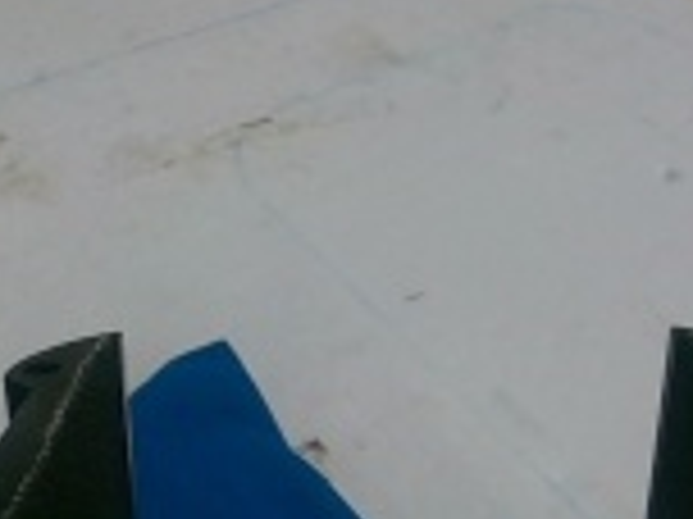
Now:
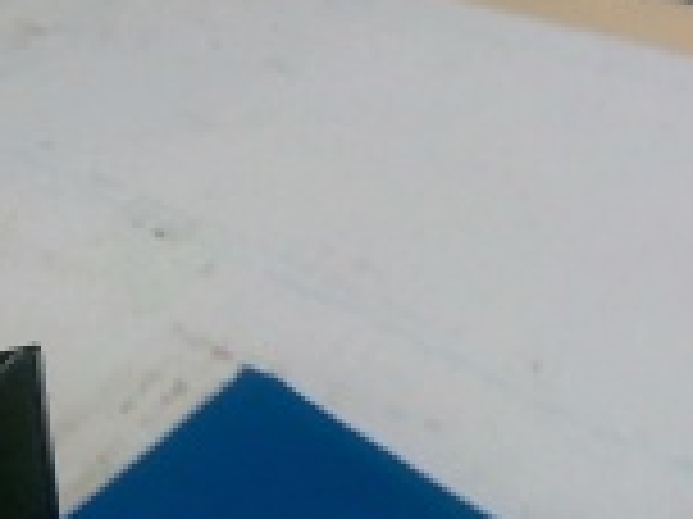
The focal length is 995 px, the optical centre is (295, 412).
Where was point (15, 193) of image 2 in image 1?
[362, 386]
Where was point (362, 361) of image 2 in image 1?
out of view
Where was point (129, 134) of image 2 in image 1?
[553, 320]
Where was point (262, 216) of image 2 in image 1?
out of view
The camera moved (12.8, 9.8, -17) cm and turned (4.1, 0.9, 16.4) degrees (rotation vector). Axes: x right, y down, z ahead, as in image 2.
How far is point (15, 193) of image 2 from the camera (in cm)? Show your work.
In image 1: (362, 386)
Lens distortion: small
Without the rotation = (362, 386) rotated by (-4.1, -0.9, -16.4) degrees = (347, 441)
Disparity in x = 347 - 15 = 332 px
Pixels from centre = 347 - 295 = 52 px
Depth = (focal length · move right - pixels from centre · move ahead) / disparity = (995 · 12.8 - 52 · (-17)) / 332 = (12736 - (-884)) / 332 = 13620 / 332 = 41.0 cm
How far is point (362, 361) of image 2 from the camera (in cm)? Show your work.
In image 1: out of view, so can't triangulate
Estimated depth ≈ 31.6 cm
